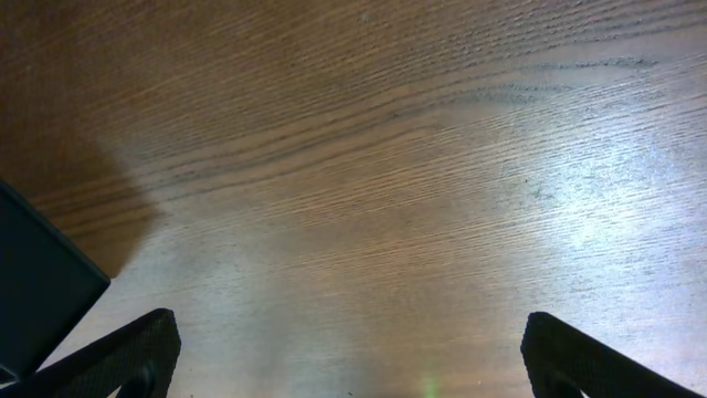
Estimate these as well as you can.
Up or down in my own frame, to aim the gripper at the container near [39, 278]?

down

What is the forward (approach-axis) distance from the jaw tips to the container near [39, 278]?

124 millimetres

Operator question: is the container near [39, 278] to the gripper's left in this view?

yep

